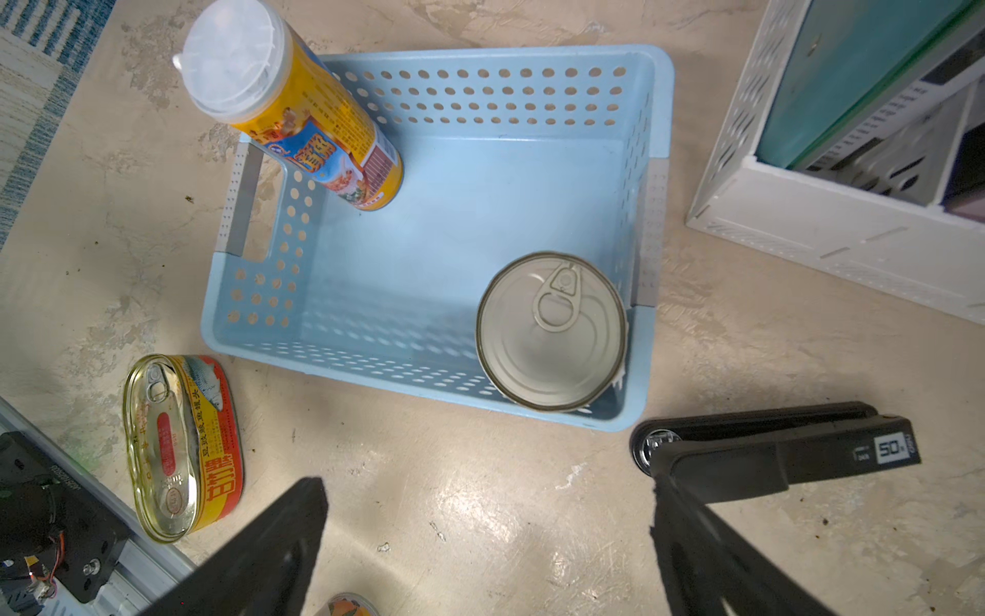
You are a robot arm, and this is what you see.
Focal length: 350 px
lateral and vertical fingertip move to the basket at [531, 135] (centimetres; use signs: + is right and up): (3.6, 7.7)
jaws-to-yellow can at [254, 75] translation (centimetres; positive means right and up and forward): (-12.6, 10.8, 15.1)
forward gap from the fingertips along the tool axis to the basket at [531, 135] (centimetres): 26.6
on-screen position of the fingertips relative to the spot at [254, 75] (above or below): below
